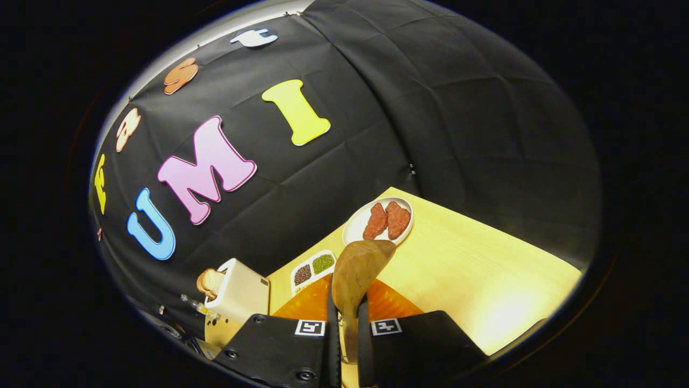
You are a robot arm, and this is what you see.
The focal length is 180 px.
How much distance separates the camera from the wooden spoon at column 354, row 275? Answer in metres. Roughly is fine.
0.09 metres.

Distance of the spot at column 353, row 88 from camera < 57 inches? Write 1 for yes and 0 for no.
1

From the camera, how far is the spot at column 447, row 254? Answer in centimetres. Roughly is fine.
24 centimetres.

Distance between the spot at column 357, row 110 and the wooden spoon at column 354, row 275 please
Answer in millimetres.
719 millimetres.

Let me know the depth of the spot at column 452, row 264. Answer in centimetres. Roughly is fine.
22 centimetres.

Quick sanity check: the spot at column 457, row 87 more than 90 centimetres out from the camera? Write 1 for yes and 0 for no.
0

